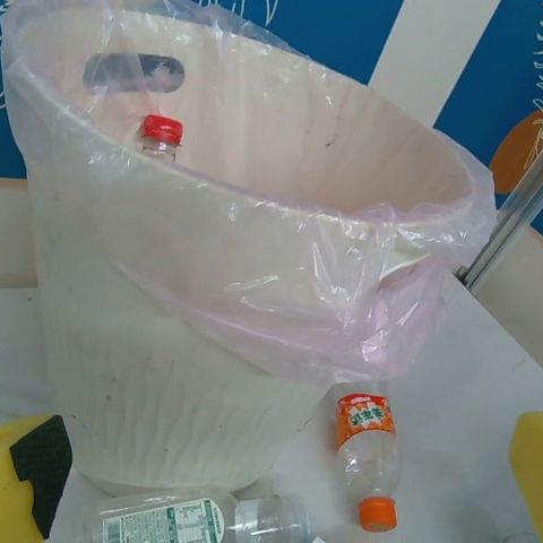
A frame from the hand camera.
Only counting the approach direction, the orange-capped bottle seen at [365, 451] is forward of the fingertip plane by 0.215 meters.
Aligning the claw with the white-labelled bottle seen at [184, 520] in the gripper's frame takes 0.066 meters to the left and 0.204 meters down.
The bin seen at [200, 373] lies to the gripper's left.
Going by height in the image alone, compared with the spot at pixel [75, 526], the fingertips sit higher.
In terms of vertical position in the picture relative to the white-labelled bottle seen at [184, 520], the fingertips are further up.
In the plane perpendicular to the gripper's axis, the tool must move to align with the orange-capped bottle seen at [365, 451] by 0.072 meters to the right and 0.242 meters down.
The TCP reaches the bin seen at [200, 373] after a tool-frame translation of 0.044 meters to the left, 0.076 meters down and 0.115 meters forward.
